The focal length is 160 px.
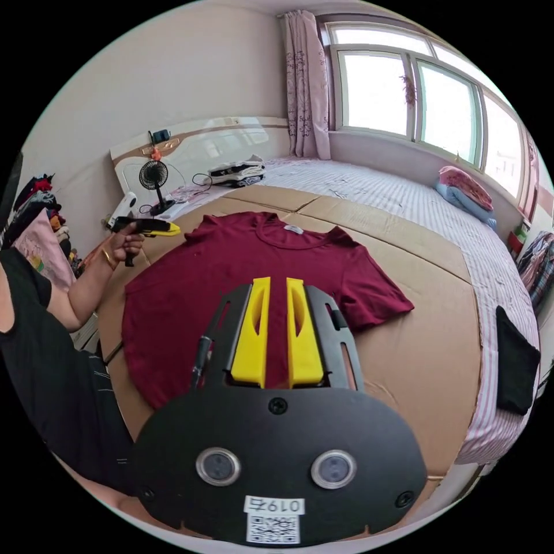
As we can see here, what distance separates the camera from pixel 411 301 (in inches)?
13.38

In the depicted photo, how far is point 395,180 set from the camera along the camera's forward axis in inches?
53.57

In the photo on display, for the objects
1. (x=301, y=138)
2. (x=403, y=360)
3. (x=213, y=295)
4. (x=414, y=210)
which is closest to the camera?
(x=403, y=360)

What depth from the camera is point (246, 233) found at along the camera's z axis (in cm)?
59.8

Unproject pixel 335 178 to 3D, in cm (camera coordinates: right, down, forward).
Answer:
(53.3, -95.0, 127.0)

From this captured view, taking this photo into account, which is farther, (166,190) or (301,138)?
(301,138)

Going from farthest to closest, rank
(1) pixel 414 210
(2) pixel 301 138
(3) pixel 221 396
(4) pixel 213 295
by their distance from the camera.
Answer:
(2) pixel 301 138, (1) pixel 414 210, (4) pixel 213 295, (3) pixel 221 396

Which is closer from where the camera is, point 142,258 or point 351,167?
point 142,258

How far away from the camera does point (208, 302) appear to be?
1.259 ft

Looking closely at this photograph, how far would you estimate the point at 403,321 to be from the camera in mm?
306

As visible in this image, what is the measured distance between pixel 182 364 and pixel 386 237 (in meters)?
0.761

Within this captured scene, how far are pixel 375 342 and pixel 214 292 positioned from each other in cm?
39.5

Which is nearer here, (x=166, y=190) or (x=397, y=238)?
(x=397, y=238)

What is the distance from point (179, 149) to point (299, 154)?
6.051ft

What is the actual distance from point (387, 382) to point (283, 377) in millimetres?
198

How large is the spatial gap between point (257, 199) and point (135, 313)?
82.0 centimetres

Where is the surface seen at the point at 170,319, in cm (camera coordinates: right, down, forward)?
(-27.5, 9.8, 35.6)

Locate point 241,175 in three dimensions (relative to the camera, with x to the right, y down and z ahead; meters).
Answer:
(-0.292, -0.852, 1.128)

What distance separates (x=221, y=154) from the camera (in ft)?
4.786

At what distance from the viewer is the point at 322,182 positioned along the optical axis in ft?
3.815

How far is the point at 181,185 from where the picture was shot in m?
1.297

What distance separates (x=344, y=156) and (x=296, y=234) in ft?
7.826

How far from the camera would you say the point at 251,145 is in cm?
166.7
